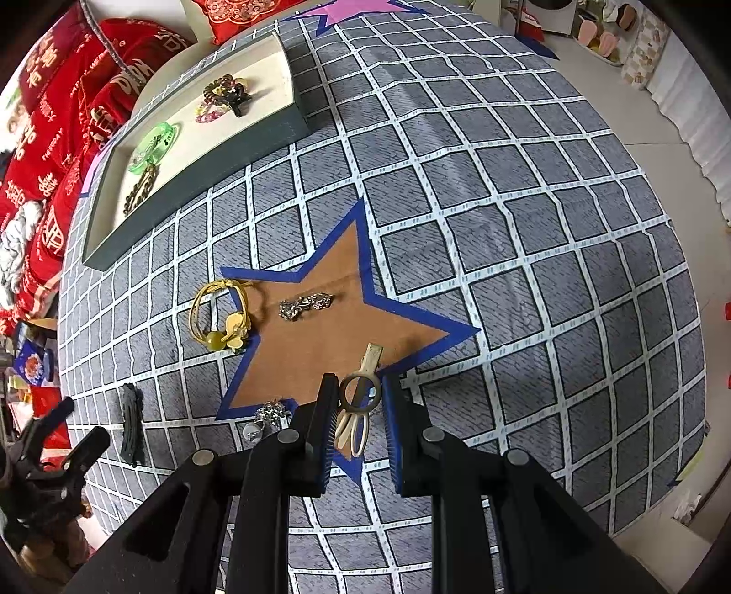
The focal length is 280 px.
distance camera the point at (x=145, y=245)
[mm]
208 mm
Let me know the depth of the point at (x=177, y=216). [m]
0.201 m
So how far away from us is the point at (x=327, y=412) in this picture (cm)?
8.6 cm
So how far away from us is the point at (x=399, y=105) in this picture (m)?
0.169 m
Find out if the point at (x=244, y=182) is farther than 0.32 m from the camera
nope
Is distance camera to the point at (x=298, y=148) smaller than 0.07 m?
nope
